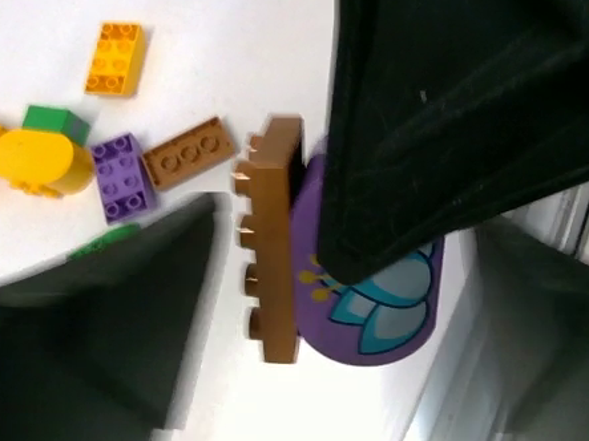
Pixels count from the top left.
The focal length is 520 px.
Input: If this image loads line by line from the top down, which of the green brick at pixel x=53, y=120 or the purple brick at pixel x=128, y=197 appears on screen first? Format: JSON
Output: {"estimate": "the green brick"}
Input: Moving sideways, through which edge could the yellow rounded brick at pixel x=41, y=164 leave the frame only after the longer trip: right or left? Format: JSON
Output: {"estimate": "right"}
